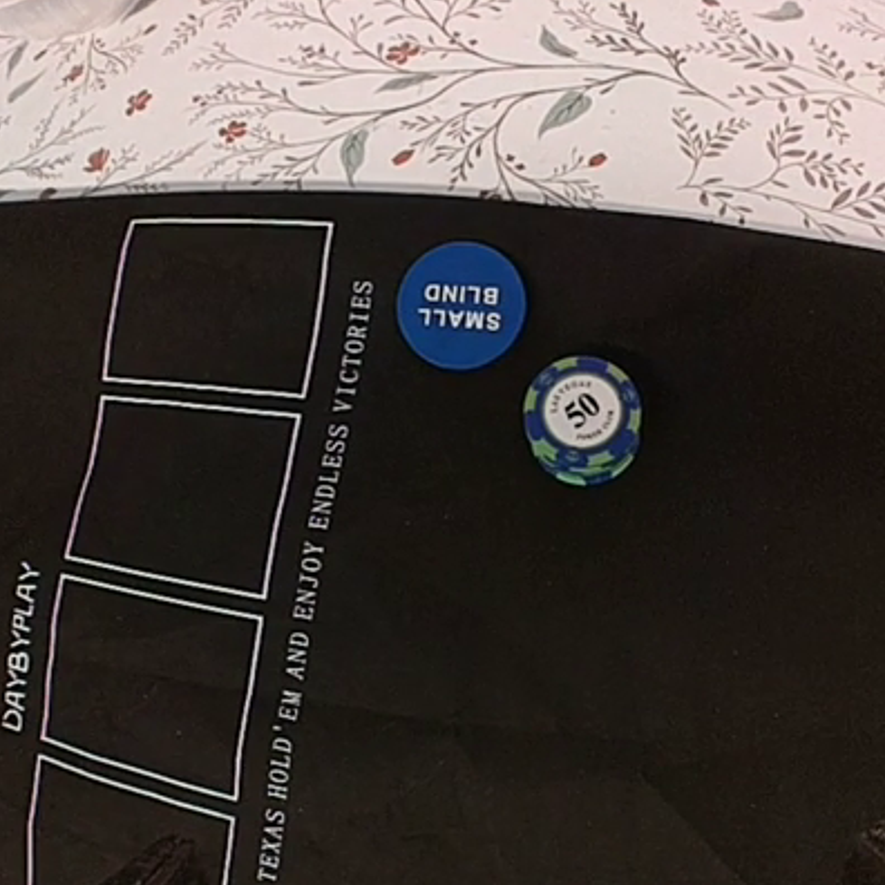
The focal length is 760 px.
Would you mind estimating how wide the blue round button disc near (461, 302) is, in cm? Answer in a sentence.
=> The real width of the blue round button disc near (461, 302) is roughly 4.8cm.
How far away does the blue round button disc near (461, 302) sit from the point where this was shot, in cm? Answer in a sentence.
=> In camera coordinates, the blue round button disc near (461, 302) has a depth of 27.5cm.
